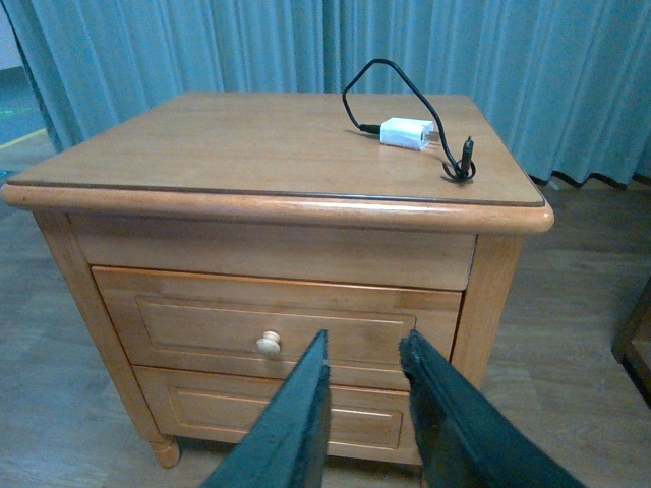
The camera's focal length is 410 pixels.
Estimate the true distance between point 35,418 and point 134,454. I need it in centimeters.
Around 21.9 cm, point to point.
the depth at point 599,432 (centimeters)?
67.3 cm from the camera.
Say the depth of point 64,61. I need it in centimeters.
It's roughly 134.5 cm from the lens.
